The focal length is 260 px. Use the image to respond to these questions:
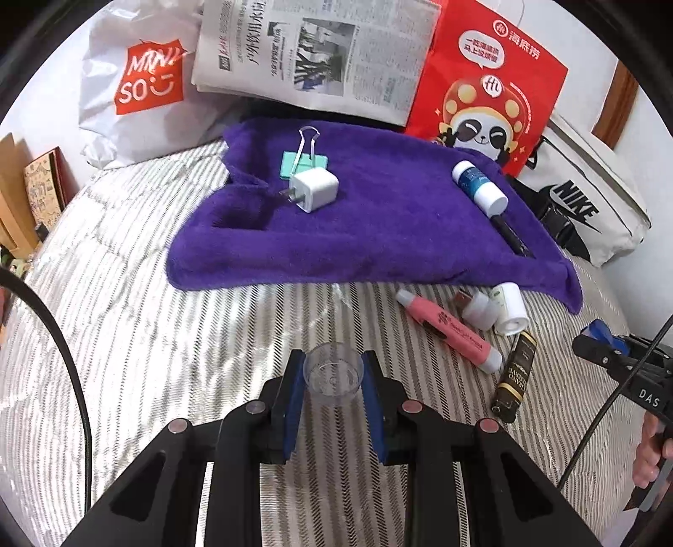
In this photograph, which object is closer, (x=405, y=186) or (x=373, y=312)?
(x=373, y=312)

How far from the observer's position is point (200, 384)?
11.9 centimetres

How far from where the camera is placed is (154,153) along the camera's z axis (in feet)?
0.751

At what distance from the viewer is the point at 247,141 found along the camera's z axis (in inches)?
8.06

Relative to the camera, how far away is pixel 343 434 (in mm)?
117

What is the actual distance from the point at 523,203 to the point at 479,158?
9.4 centimetres

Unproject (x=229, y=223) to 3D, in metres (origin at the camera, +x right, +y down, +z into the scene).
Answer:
(-0.062, -0.042, 0.143)

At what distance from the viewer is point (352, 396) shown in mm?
118

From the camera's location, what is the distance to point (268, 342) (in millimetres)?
140

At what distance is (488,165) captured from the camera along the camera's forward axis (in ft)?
0.944

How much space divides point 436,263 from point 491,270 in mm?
52

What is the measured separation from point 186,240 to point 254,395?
9.5 centimetres

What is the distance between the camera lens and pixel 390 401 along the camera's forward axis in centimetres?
7.9

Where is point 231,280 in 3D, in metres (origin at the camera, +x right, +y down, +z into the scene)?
(-0.061, -0.007, 0.150)

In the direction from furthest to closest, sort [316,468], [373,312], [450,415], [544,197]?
[544,197] → [373,312] → [450,415] → [316,468]

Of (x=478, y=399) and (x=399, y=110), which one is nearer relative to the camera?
(x=478, y=399)

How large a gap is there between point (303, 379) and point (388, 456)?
56 millimetres
